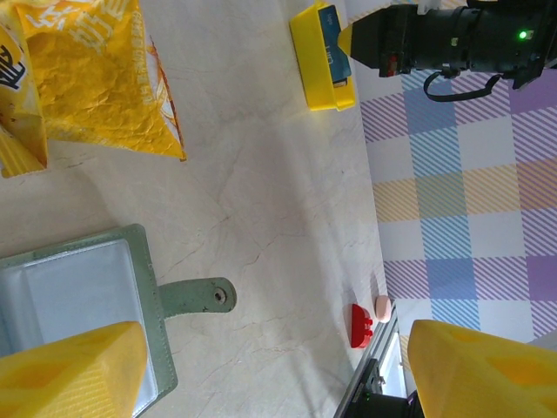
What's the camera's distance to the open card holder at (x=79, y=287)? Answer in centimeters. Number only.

16.2

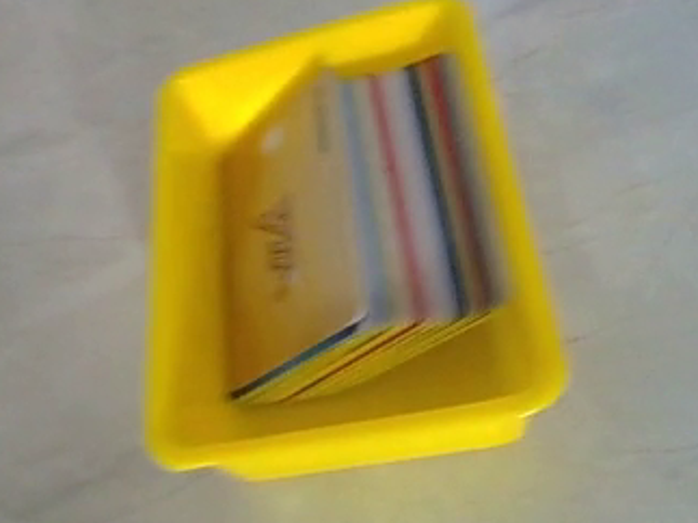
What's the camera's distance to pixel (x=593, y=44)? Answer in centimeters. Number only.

28.0

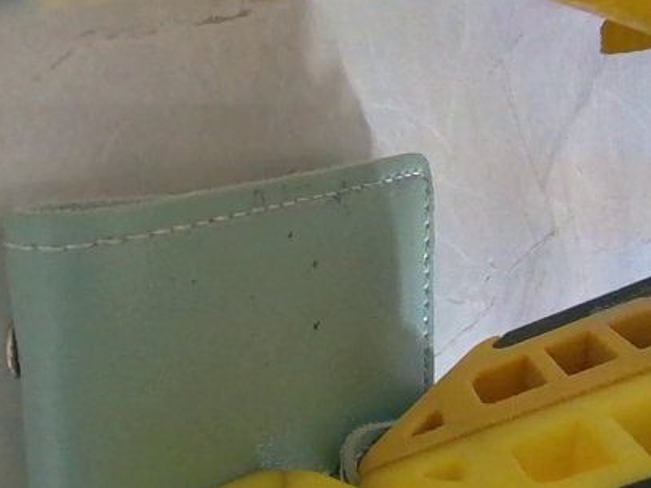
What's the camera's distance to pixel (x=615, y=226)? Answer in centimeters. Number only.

22.4

